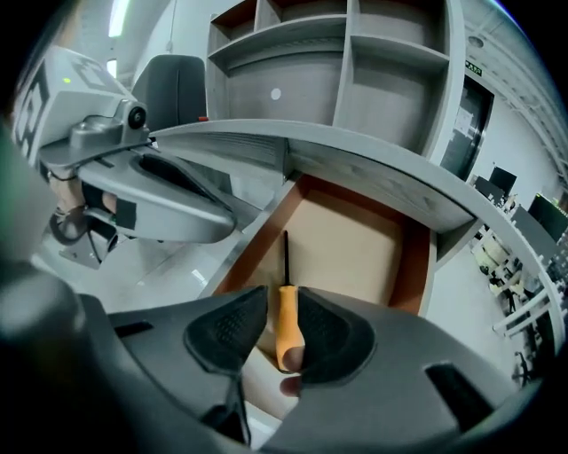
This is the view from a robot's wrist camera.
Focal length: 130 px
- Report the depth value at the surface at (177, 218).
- Estimated at 0.067 meters.
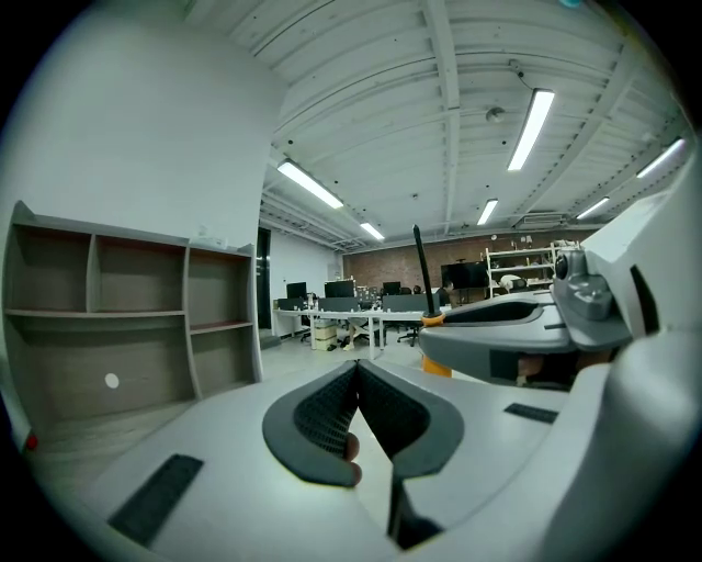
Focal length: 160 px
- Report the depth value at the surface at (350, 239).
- Estimated at 4.787 meters.
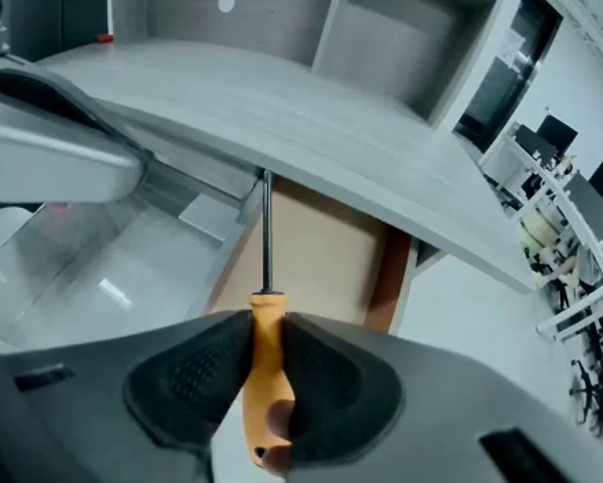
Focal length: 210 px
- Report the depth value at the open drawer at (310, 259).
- Estimated at 0.266 meters.
